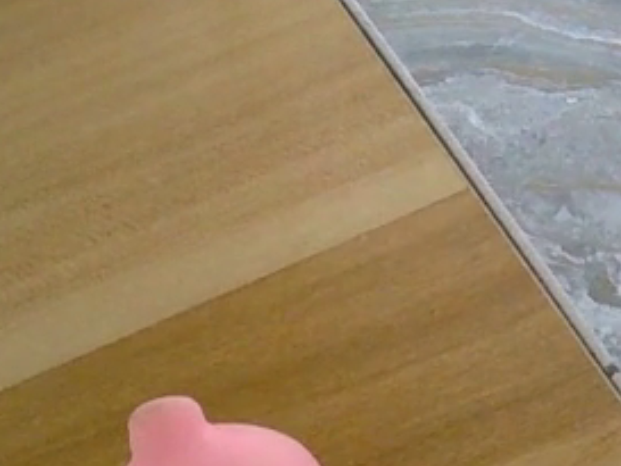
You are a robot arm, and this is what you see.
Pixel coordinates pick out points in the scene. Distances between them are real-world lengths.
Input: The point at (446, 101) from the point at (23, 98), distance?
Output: 0.233 m
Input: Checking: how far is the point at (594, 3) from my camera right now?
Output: 0.395 m
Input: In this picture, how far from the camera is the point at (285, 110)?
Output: 0.160 m
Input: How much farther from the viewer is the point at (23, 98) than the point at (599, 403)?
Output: 0.046 m
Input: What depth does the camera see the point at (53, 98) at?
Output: 0.168 m
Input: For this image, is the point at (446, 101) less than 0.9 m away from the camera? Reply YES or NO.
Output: YES
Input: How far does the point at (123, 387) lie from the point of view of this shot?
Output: 0.132 m
